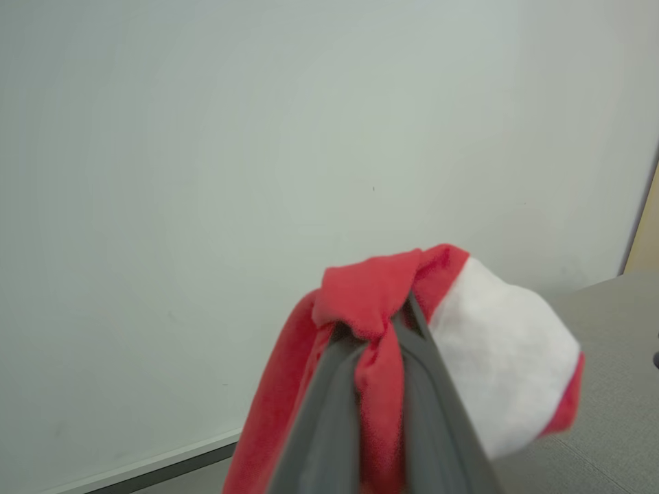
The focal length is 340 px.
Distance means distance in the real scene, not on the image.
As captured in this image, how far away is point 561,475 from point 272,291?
56.6 centimetres

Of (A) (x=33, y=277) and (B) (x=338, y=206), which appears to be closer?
(A) (x=33, y=277)

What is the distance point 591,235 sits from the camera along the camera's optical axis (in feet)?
3.91

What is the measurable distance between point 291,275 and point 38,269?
39.4 cm

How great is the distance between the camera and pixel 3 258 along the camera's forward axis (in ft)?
1.66

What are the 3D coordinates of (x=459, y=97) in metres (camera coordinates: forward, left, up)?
(0.756, -0.302, 0.350)

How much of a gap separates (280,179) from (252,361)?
0.38m

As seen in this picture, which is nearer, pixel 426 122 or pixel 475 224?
pixel 426 122

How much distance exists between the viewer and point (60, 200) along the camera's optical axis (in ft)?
1.70

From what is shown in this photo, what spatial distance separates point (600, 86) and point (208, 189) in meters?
1.19

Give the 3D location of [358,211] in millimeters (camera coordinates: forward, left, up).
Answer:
(729, -65, 76)

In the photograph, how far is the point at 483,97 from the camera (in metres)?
0.78

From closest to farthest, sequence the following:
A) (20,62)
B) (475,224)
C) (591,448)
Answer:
(591,448), (20,62), (475,224)

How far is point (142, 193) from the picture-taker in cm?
55.9

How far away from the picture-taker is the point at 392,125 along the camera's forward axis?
2.317 ft

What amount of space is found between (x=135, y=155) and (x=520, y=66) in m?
0.88

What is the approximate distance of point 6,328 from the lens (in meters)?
0.53

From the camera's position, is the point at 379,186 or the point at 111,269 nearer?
the point at 111,269

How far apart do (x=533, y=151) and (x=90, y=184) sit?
1.03m

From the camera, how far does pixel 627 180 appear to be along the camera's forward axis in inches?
47.38

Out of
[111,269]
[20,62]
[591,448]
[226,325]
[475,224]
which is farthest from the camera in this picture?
[475,224]

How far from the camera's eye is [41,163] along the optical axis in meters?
0.50

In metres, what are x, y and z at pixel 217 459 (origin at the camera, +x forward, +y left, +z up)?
(0.735, 0.245, -0.467)
